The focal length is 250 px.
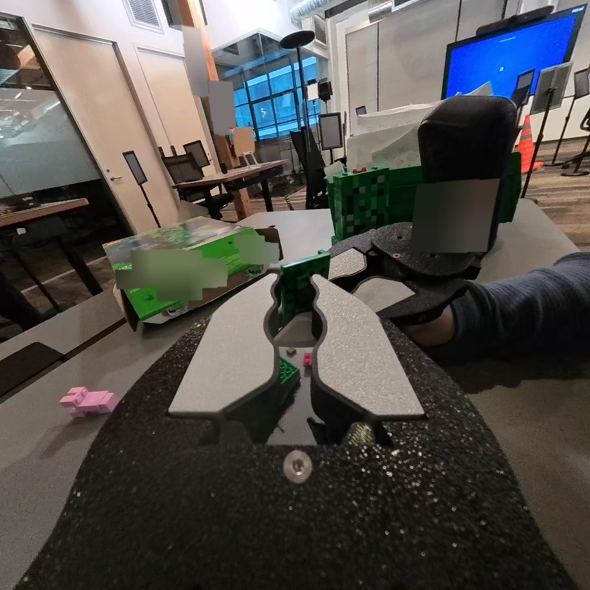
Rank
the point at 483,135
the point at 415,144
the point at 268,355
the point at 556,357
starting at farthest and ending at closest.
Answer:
the point at 415,144
the point at 556,357
the point at 483,135
the point at 268,355

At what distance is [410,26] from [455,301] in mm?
6791

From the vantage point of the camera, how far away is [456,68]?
4.00m

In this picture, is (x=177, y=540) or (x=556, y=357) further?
(x=556, y=357)

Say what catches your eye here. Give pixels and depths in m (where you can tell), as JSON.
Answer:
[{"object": "grey table", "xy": [48, 463], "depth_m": 0.205}, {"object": "built green block", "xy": [360, 204], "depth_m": 0.331}, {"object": "pink lego pig", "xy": [88, 405], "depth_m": 0.231}, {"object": "green set box", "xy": [191, 271]}, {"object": "green lego plate", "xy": [292, 277], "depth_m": 0.140}]

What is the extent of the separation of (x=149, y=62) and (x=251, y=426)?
534.3 cm

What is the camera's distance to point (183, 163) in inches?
121.55

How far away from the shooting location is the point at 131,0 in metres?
3.27

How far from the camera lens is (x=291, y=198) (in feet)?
14.07

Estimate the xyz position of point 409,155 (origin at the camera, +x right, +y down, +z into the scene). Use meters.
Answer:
(0.218, -0.266, 0.471)

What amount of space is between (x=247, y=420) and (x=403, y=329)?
16.8cm

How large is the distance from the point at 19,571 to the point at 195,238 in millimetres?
394

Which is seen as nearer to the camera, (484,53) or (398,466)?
(398,466)

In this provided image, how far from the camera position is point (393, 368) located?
75mm

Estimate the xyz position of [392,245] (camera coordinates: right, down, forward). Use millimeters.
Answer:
(73, -38, 186)

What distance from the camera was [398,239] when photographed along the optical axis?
0.623ft

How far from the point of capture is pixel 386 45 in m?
4.77

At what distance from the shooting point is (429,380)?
0.07 m
